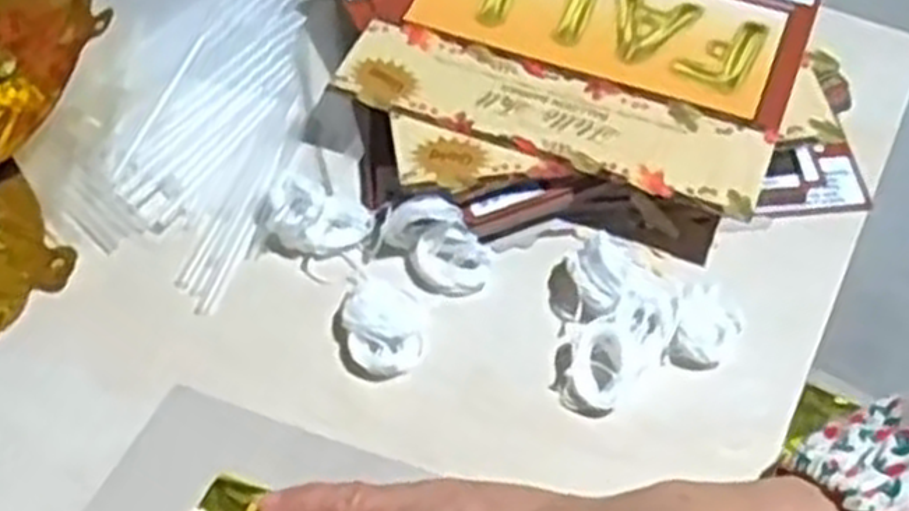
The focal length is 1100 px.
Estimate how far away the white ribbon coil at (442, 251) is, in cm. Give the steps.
Edges: (390, 207), (482, 288)
True span ≈ 5.1 cm
Span in the image = √((482 - 390)² + (288 - 207)²) = 123 px
Distance from the camera = focal length · true span / span in the image = 1100 · 5.1 / 123 = 45.6 cm
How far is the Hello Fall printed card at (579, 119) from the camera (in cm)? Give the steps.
Edges: (348, 51), (761, 179)
True span ≈ 19.0 cm
Span in the image = √((761 - 348)² + (179 - 51)²) = 432 px
Distance from the camera = focal length · true span / span in the image = 1100 · 19.0 / 432 = 48.4 cm
